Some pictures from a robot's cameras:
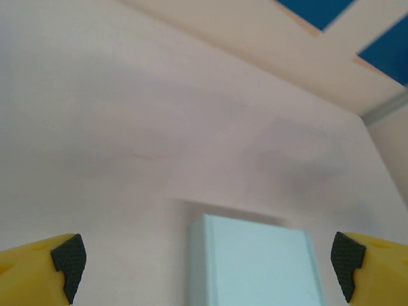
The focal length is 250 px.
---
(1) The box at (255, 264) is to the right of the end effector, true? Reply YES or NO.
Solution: YES
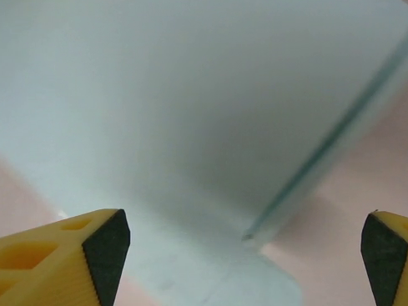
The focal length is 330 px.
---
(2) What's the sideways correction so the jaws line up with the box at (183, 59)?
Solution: left by 30mm
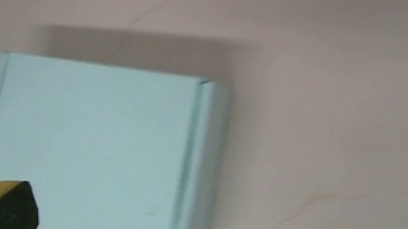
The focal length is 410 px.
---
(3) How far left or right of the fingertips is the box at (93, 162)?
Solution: left by 77mm
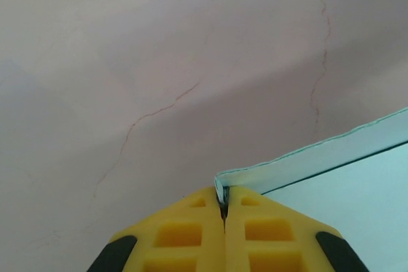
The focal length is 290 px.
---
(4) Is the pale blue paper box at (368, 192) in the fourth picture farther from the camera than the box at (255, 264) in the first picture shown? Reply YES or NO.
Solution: NO
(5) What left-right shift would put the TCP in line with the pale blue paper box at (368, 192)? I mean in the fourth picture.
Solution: right by 81mm
